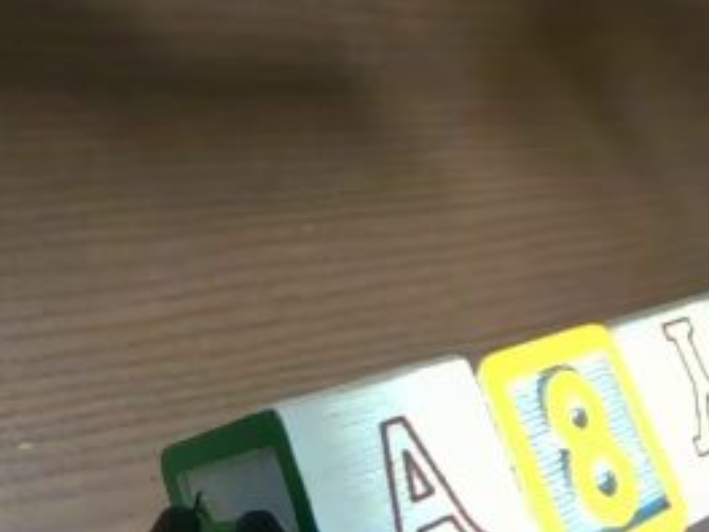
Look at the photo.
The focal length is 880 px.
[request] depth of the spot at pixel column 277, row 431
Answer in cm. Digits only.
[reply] 9.0
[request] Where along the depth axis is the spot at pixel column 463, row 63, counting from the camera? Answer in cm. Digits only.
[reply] 29.4
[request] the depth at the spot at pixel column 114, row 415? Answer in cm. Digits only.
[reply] 21.3
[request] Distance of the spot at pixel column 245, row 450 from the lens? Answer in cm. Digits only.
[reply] 9.4
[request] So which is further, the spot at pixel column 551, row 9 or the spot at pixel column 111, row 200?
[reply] spot at pixel column 551, row 9
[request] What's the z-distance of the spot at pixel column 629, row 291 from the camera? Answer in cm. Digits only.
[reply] 35.1
